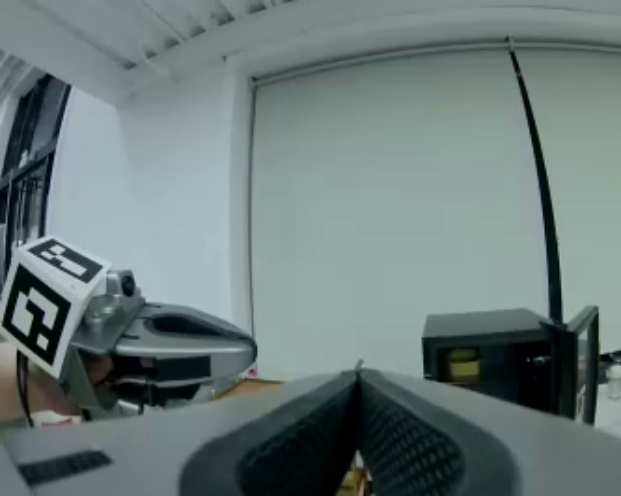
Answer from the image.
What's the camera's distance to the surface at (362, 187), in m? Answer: About 1.60 metres.
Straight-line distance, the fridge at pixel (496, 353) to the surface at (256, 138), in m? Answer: ~1.86 metres
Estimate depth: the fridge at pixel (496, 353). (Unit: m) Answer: Estimated at 0.76 metres.
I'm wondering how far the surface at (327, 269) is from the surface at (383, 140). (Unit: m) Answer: Around 0.84 metres, point to point.
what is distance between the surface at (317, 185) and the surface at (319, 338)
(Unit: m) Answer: Best guess: 0.91 metres.
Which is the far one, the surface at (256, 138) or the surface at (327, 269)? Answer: The surface at (256, 138) is the farther one.
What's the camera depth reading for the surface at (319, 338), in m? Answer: About 1.63 metres.
